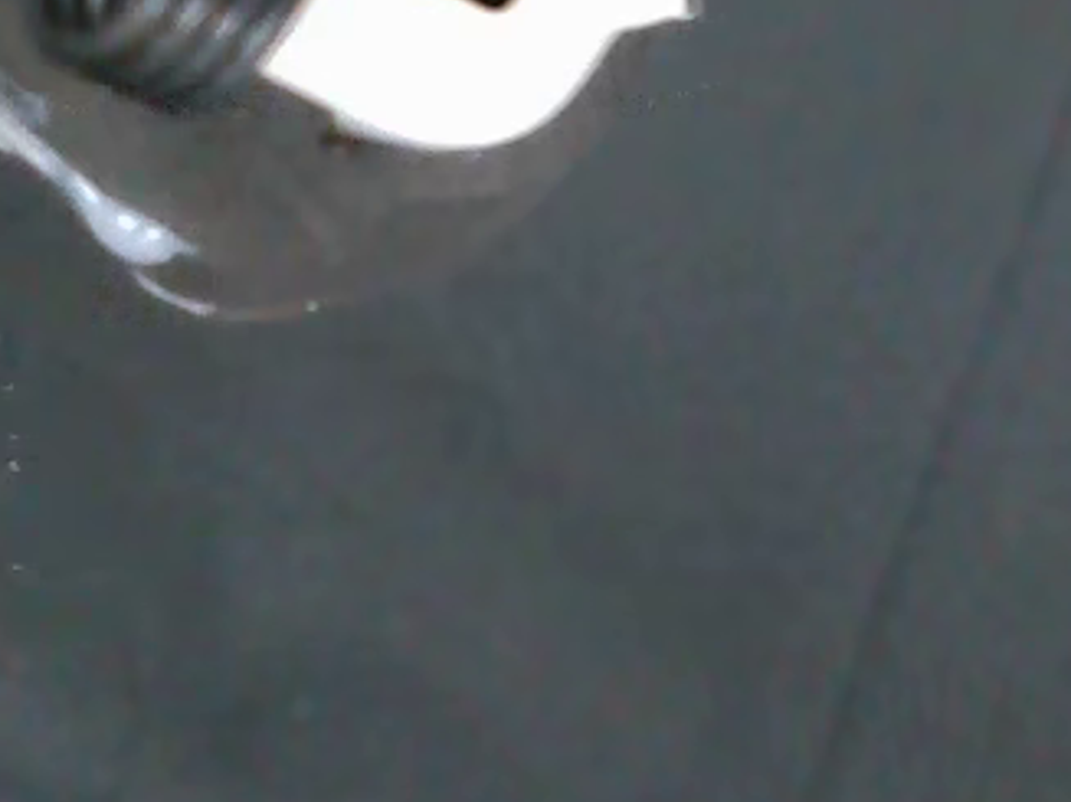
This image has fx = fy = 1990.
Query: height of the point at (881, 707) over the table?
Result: 0.0 centimetres
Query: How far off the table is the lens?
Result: 29.7 centimetres
